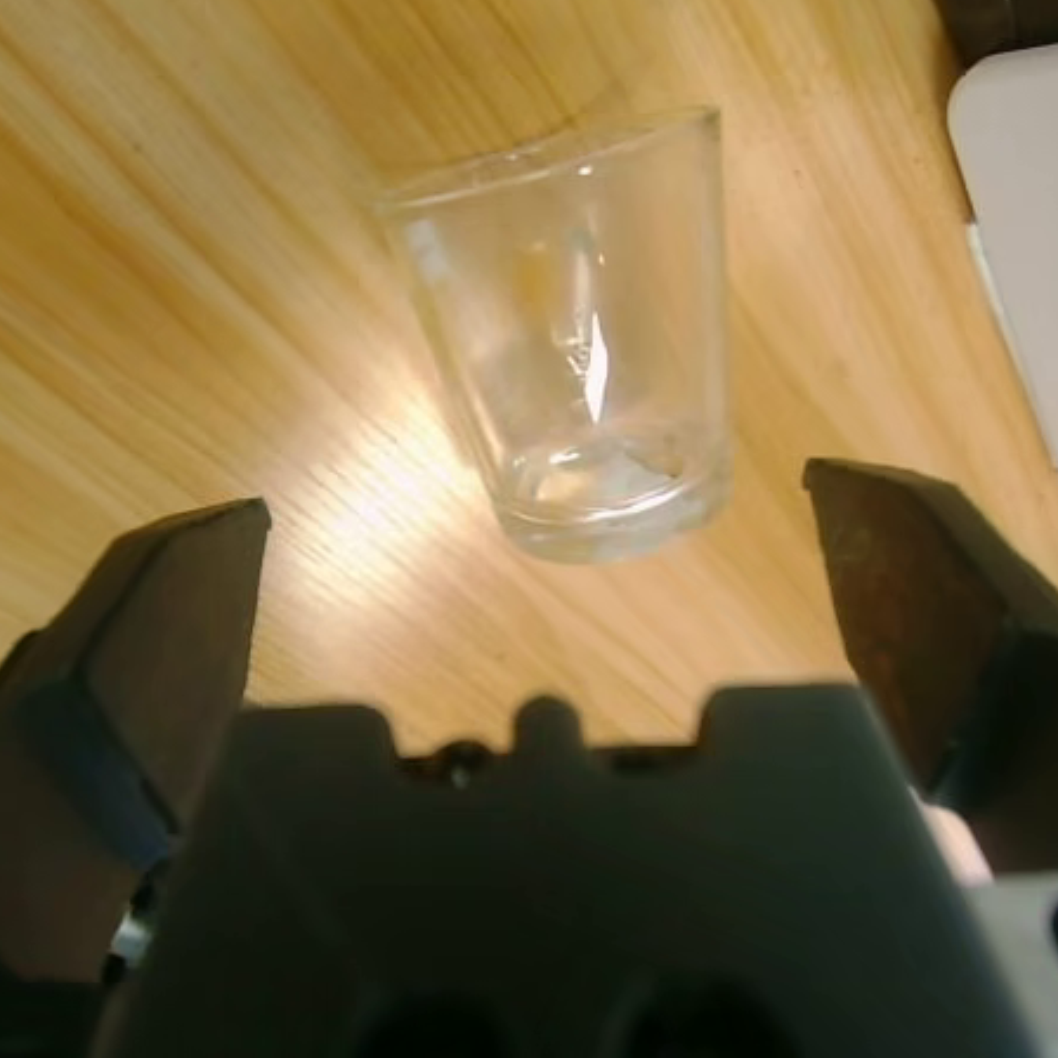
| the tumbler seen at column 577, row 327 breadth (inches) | 3.4 |
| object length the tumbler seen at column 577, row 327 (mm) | 128 |
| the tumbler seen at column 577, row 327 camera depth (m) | 0.201 |
